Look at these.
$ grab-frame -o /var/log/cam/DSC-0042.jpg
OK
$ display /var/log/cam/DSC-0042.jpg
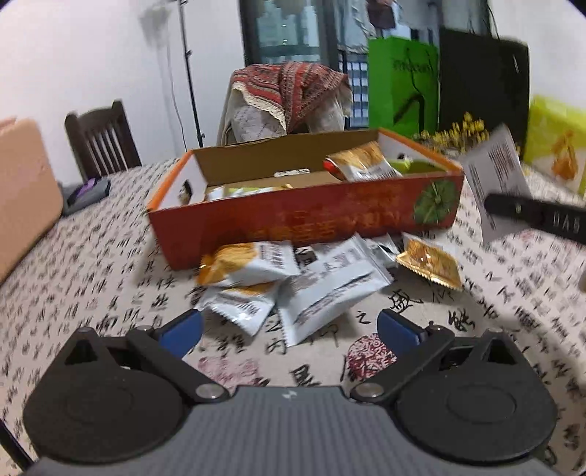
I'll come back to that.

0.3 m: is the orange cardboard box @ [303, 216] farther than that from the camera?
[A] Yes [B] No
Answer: [B]
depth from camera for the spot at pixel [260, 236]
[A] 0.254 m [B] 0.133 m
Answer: [A]
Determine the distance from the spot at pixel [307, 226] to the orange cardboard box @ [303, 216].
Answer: 0.013 m
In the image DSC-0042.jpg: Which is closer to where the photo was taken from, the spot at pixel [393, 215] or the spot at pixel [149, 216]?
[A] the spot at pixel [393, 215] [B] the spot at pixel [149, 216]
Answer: [B]
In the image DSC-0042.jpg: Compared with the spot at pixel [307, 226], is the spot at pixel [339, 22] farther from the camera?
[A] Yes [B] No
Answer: [A]
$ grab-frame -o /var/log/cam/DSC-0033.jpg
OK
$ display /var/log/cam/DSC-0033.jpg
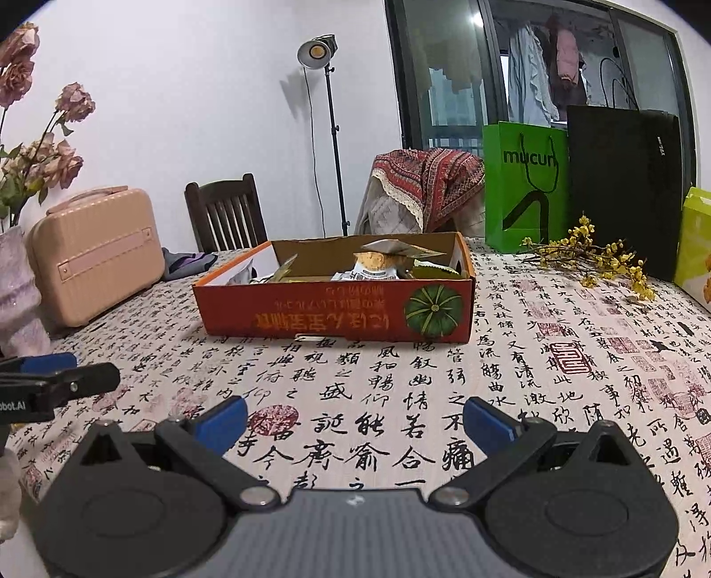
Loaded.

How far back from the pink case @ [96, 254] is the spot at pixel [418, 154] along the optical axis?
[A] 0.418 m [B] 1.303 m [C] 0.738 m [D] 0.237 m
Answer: [C]
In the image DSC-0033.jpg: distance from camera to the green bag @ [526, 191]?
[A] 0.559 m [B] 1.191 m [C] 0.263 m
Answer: [A]
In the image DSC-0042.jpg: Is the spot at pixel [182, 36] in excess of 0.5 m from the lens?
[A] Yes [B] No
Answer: [A]
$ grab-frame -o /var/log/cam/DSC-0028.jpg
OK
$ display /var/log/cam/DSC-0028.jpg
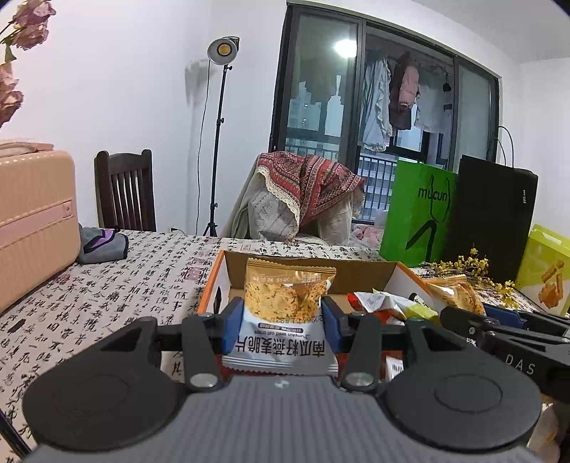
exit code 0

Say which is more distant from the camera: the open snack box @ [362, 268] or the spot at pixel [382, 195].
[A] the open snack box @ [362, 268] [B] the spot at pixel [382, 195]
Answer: [B]
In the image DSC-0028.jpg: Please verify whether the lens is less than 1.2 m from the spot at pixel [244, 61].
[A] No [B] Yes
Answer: [A]
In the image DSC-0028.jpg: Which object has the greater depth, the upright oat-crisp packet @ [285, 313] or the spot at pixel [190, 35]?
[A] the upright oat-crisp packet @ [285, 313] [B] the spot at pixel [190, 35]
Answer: [B]
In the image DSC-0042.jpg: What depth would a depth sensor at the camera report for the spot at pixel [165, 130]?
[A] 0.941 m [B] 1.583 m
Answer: [B]
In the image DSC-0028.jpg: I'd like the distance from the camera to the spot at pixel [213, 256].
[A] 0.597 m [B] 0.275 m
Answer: [A]
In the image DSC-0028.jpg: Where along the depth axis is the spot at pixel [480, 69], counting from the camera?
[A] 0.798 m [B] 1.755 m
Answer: [B]
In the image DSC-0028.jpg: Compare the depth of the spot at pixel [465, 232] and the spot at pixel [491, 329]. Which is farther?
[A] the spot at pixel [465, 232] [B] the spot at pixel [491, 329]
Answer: [A]
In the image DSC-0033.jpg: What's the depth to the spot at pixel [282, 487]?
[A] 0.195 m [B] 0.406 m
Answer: [A]
